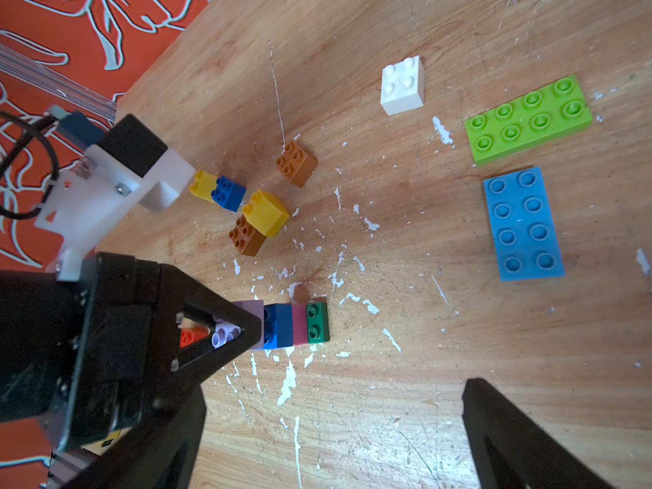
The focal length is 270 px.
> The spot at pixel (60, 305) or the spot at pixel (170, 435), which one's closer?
the spot at pixel (170, 435)
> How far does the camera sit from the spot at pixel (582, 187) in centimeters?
about 16.2 centimeters
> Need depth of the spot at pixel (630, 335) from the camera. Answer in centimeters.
about 14.0 centimeters
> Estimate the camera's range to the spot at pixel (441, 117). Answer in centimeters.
about 21.8 centimeters
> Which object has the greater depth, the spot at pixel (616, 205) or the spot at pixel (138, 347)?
the spot at pixel (616, 205)
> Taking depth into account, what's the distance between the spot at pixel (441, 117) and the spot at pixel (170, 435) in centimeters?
about 24.5 centimeters
